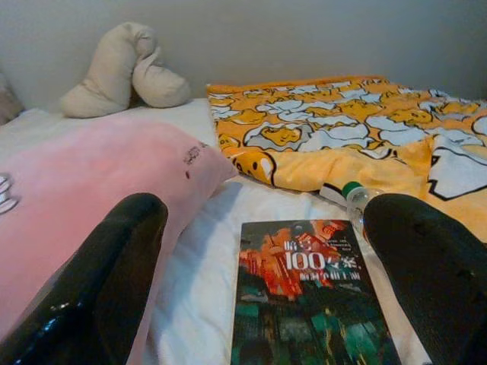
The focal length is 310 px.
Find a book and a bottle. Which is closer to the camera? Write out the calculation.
Book: at (311, 305), depth ≈ 29.7 cm
Bottle: at (357, 199), depth ≈ 40.3 cm
Depths: 29.7 < 40.3
Closer: book
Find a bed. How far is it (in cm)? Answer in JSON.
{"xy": [198, 305], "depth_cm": 31.6}
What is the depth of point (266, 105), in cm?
101.2
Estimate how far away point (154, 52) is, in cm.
114.1
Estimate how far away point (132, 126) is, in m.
0.401
